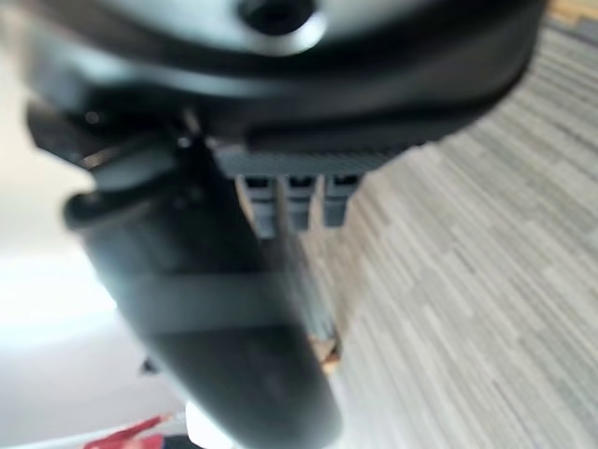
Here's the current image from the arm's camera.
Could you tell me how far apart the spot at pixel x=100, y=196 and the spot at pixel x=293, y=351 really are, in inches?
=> 2.6 inches
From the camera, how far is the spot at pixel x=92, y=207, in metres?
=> 0.063 metres
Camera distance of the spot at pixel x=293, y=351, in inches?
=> 3.4 inches
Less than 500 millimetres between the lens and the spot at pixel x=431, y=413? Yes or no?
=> No
